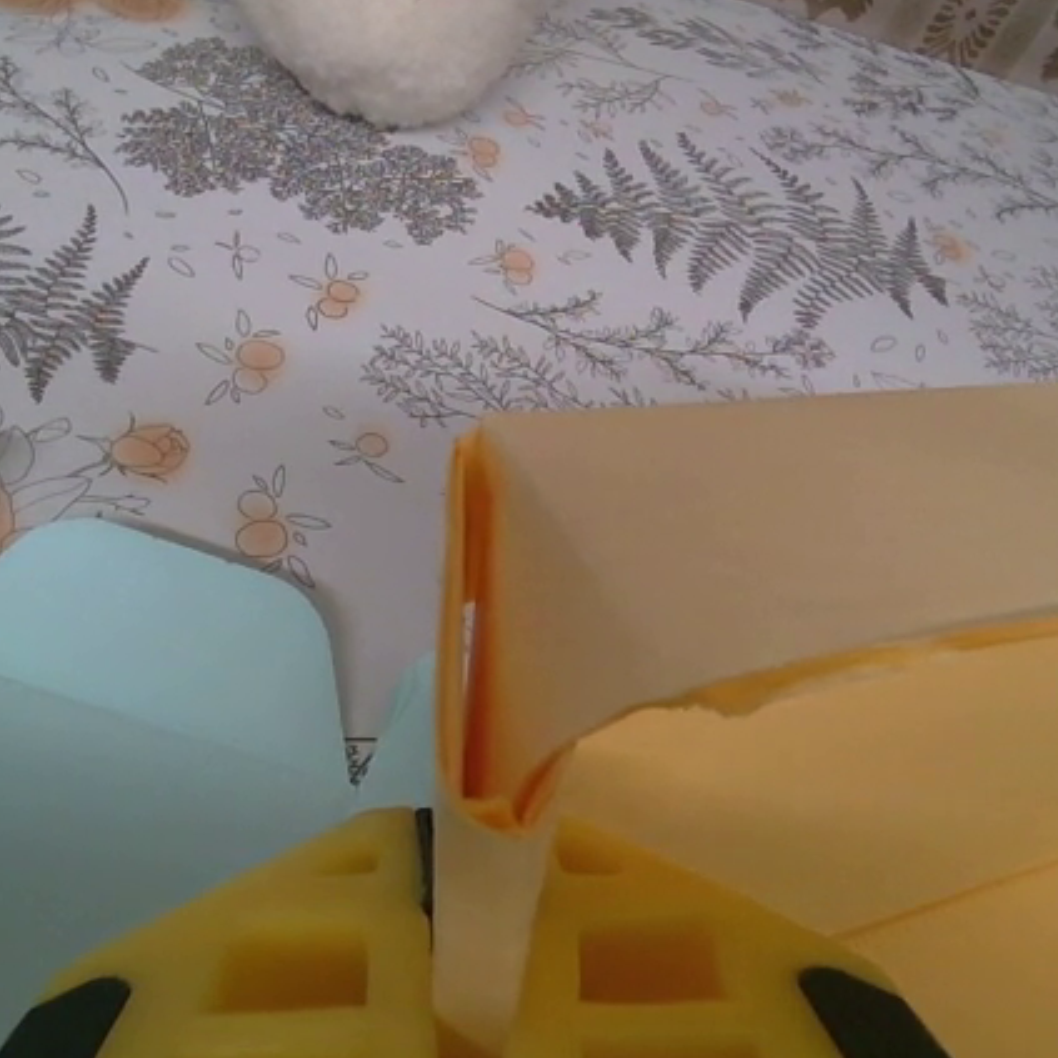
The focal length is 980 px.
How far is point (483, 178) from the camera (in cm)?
34.2
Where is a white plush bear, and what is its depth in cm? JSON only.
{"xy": [398, 8], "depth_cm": 29.4}
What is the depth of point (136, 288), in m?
0.283
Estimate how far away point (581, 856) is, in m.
0.081
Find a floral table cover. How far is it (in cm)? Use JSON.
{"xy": [203, 308], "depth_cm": 28.3}
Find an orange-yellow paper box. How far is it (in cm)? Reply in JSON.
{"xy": [881, 659], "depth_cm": 5.2}
